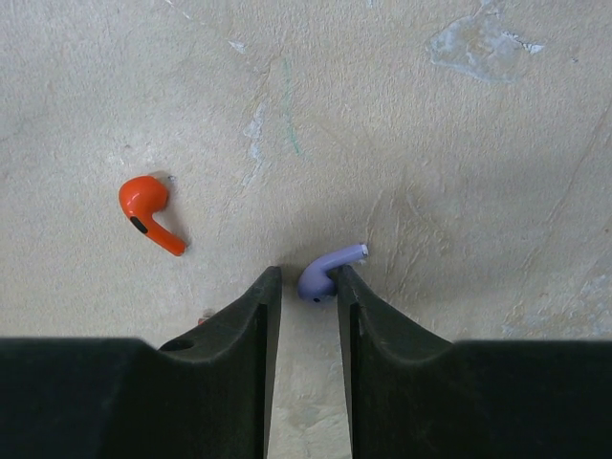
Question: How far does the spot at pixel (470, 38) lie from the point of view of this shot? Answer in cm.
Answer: 12.5 cm

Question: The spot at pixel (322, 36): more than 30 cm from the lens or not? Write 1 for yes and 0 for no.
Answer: 0

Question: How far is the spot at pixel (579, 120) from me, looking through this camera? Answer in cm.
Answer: 13.2 cm

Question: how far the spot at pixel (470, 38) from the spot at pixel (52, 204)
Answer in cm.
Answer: 16.6 cm

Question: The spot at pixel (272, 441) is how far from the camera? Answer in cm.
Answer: 18.2 cm

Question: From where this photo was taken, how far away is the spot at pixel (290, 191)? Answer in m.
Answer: 0.142 m

